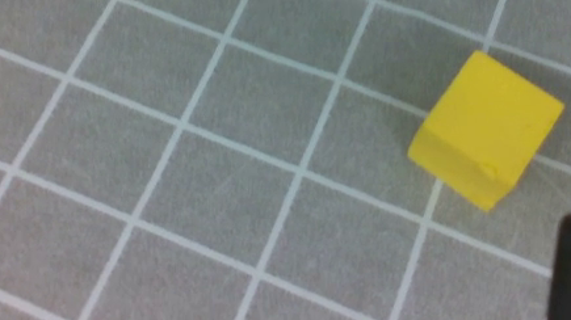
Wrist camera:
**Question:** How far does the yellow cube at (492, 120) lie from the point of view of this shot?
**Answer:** Roughly 0.262 m from the viewpoint.

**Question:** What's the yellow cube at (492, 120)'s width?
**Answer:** Close to 0.034 m.

